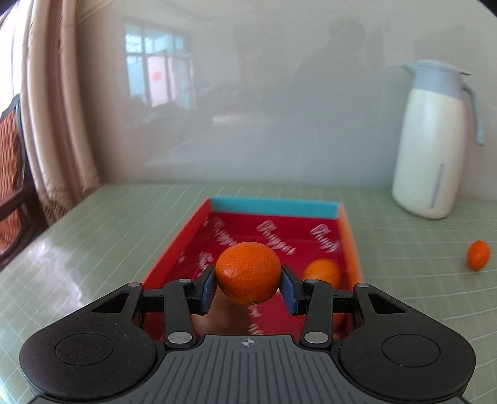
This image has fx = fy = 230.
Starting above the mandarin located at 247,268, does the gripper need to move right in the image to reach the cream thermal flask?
yes

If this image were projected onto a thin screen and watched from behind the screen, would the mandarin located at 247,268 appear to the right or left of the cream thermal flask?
right

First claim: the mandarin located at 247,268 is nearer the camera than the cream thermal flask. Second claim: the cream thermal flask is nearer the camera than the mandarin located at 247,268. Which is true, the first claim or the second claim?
the first claim

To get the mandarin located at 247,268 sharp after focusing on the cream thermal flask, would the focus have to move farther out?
no

